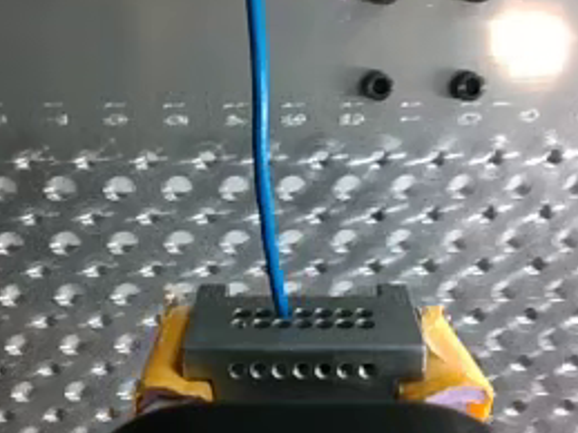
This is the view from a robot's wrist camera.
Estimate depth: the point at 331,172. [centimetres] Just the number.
23.4
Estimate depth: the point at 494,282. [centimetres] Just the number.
24.8
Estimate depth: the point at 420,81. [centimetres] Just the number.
22.5
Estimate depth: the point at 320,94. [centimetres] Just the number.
22.6
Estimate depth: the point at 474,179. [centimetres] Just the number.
23.6
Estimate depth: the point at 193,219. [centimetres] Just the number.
23.8
